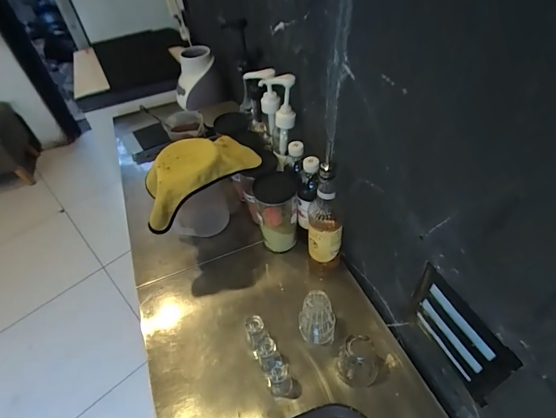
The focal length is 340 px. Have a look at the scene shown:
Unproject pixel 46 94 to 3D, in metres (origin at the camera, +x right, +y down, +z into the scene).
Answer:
(-1.542, -0.762, 2.275)

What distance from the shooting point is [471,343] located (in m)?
0.445

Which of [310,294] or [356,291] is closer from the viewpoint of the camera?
[310,294]

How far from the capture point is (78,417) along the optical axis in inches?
53.78

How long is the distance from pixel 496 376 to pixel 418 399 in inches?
8.49

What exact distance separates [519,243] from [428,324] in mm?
263

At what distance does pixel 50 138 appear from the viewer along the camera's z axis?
2.324 m

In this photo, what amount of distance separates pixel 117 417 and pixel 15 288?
4.315ft

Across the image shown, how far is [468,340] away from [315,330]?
10.40 inches

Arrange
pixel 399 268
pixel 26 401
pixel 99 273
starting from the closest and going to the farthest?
pixel 399 268 → pixel 26 401 → pixel 99 273

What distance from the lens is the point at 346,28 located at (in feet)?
1.524

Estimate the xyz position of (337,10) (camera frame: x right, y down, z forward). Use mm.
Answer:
(82, -270, 467)

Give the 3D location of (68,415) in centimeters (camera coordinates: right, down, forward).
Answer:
(-83.5, 82.1, 136.1)

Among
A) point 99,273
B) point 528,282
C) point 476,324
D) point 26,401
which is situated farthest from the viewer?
point 99,273

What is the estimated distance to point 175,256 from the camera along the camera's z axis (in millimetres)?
831

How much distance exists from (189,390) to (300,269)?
34.1 cm

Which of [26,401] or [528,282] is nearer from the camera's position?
[528,282]

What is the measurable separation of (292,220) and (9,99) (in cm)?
213.7

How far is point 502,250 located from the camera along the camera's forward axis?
345 millimetres

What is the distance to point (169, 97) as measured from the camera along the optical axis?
1307mm

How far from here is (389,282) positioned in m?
0.641

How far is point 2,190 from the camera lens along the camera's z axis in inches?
79.31
